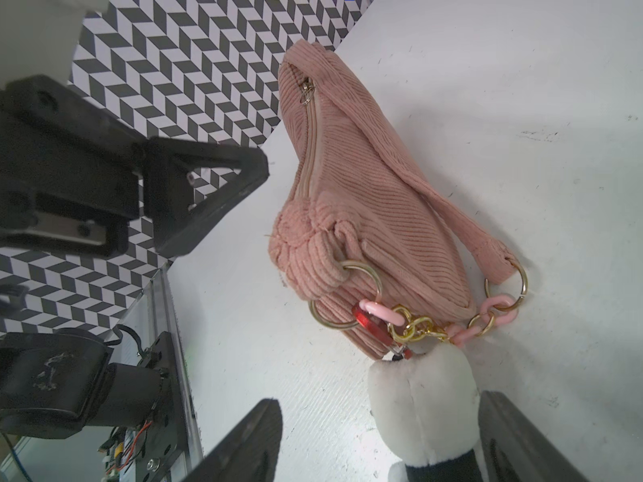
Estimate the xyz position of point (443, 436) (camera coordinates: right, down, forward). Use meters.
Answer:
(0.053, 0.080, 0.109)

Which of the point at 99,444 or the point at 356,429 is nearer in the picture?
the point at 356,429

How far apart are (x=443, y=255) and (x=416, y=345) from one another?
2.05 inches

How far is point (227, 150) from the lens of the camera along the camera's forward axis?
0.162 metres

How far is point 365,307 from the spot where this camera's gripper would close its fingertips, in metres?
0.035

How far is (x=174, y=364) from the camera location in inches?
14.72

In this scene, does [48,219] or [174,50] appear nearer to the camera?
[48,219]

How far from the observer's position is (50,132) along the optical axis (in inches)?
5.37

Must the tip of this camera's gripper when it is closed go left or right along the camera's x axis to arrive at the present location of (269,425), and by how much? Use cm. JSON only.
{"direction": "left", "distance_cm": 3.0}

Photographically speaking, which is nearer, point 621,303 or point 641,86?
point 621,303

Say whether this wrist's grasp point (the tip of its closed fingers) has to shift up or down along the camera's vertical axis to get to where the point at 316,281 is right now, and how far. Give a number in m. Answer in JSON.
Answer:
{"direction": "up", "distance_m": 0.039}

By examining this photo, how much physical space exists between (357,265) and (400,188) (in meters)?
0.082

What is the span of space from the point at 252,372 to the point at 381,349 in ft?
0.639

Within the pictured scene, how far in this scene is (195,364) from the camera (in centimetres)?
35.5

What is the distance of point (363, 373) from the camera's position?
0.673ft

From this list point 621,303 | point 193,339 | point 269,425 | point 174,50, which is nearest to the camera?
point 269,425

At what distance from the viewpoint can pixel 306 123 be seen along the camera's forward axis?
21.8 cm

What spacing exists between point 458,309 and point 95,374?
35.8cm

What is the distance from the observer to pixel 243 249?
415 mm

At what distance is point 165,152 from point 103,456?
417 mm

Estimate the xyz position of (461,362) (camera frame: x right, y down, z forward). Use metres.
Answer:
(0.069, 0.056, 0.123)

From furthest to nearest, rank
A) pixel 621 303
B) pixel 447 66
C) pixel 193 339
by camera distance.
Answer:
pixel 193 339 → pixel 447 66 → pixel 621 303

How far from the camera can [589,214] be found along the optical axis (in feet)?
0.504

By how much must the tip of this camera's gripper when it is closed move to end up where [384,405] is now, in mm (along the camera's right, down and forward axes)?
(17, 19, 31)

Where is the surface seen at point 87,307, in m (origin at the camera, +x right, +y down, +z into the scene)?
(-0.439, 0.120, 0.576)

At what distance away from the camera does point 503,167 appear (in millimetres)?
208

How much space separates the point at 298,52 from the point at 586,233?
0.806ft
